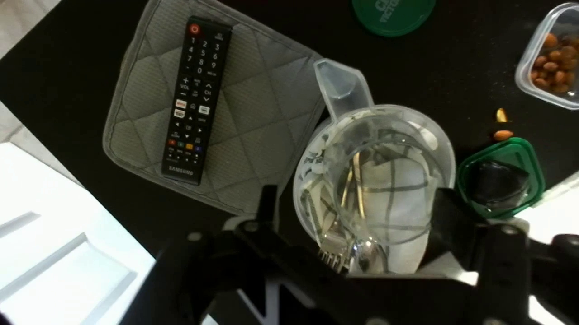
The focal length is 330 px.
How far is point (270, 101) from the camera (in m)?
0.36
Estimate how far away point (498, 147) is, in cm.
38.3
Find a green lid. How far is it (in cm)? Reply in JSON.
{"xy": [391, 17], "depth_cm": 34.8}
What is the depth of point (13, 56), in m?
0.36
